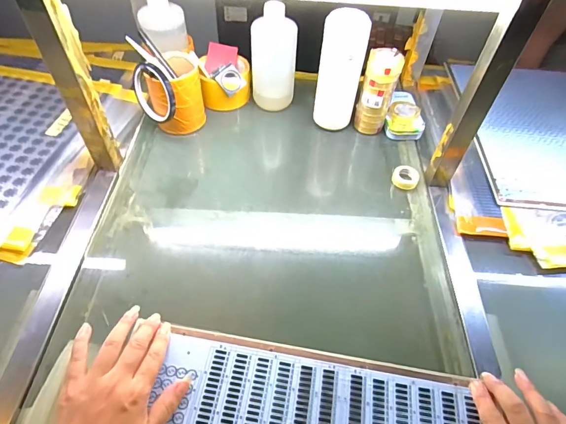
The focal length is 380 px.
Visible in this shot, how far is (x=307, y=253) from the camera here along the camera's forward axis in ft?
1.623

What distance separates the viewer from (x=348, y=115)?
62.5 centimetres

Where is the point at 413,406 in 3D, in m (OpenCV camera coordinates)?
(0.135, 0.200, 0.390)

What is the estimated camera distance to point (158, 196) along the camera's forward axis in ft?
1.798

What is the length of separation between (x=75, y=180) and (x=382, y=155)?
0.467 metres

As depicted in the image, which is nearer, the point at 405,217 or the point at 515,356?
the point at 405,217

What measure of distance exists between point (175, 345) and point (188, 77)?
0.376 m

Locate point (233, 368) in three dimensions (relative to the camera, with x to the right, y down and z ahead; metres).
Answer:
(-0.053, 0.166, 0.403)

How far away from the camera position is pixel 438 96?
27.17 inches

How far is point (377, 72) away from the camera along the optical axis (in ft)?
1.819

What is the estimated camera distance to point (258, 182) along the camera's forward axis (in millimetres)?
580

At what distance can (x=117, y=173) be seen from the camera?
563mm

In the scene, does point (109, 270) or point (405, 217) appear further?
point (405, 217)

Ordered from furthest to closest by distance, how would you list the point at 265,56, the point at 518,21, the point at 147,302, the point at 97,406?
the point at 265,56 → the point at 147,302 → the point at 518,21 → the point at 97,406

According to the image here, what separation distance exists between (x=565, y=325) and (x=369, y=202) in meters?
0.334

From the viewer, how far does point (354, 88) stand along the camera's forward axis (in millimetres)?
589

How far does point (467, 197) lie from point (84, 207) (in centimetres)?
53.9

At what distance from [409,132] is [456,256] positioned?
22.2cm

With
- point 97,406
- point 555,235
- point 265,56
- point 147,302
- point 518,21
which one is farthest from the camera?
point 265,56

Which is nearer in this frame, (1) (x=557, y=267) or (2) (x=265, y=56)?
(1) (x=557, y=267)

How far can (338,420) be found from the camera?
376mm

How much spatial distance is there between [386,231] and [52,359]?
0.427 meters

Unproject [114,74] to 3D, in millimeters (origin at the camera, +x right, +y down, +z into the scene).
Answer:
(-324, -264, 727)
